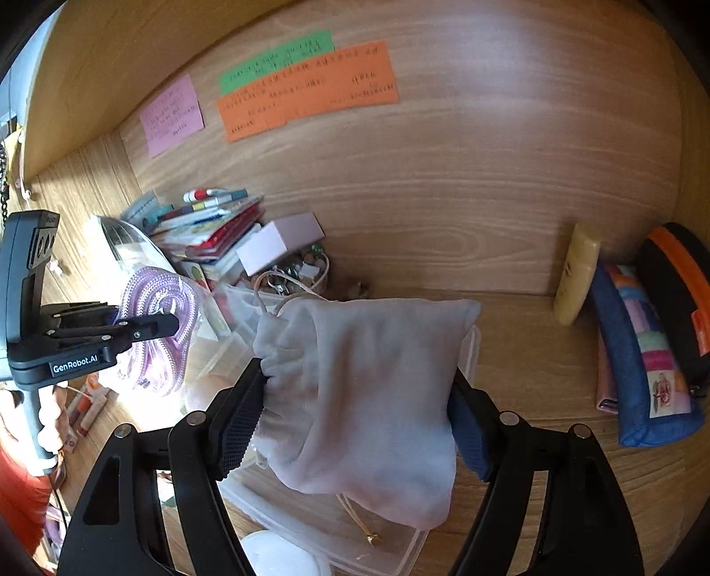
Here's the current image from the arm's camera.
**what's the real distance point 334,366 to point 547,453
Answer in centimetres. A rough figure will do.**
I get 8 centimetres.

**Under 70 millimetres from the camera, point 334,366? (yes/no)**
No.

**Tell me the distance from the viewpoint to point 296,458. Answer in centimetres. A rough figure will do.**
Roughly 10 centimetres.

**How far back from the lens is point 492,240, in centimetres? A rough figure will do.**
The camera is 26 centimetres from point 492,240.

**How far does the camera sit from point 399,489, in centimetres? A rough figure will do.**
9 centimetres from the camera.

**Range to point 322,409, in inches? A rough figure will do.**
Estimated at 4 inches.

